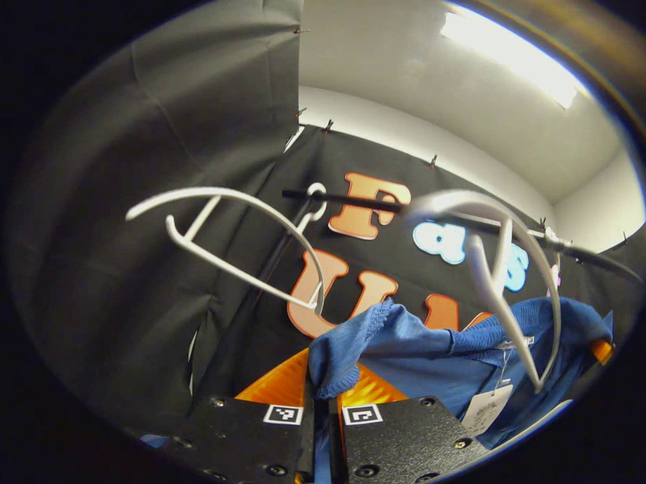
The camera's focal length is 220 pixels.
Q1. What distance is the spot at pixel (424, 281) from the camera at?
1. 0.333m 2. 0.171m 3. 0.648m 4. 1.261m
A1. 3

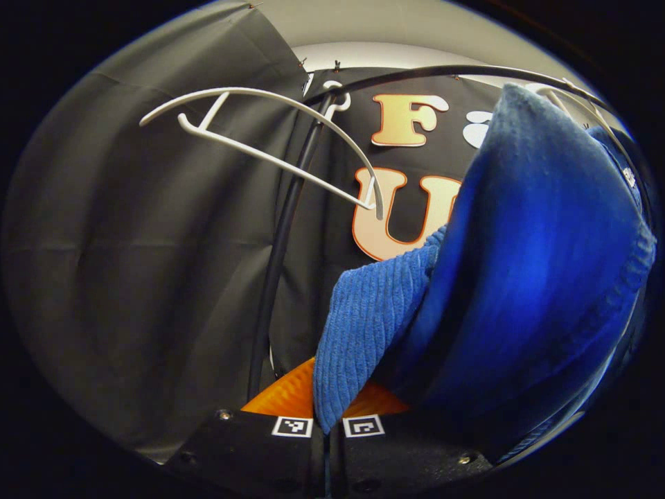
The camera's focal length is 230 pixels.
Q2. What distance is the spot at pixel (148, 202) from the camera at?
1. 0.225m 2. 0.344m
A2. 2

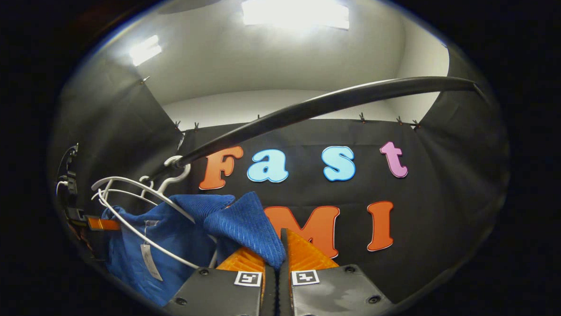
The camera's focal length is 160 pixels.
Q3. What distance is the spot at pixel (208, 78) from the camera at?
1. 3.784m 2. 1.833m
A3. 2

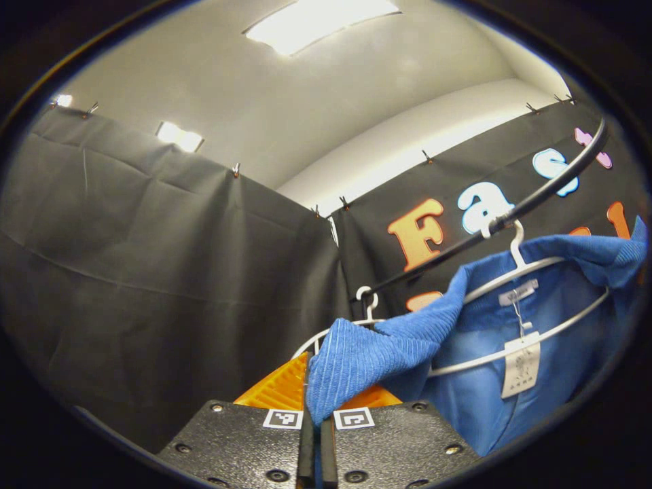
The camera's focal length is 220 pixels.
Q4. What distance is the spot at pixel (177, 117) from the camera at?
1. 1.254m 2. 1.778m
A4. 1

